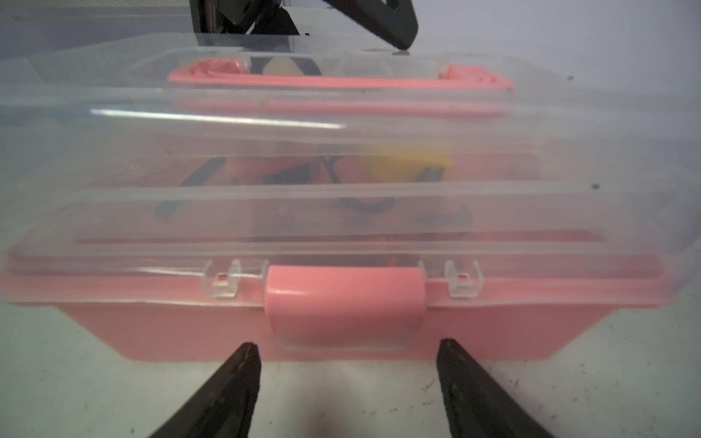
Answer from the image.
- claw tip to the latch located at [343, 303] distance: 0.029 m
